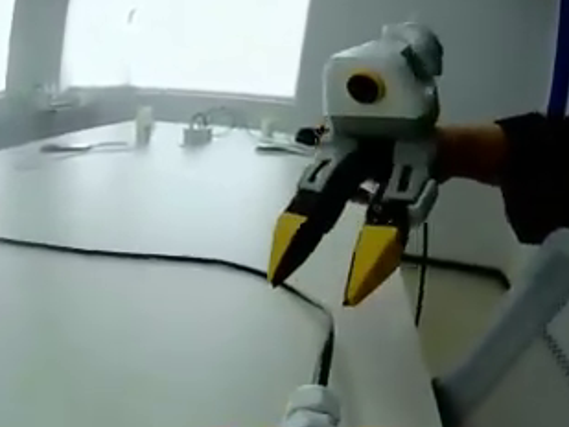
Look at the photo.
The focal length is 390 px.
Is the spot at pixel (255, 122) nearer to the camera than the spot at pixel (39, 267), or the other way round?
The spot at pixel (39, 267) is closer.

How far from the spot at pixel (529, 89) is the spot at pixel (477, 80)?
I'd say 0.35 m.

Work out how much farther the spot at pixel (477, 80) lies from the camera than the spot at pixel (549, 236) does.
Estimated 1.77 m.

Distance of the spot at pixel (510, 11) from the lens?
Looks like 1.83 m.

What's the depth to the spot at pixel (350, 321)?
The depth is 0.37 m.

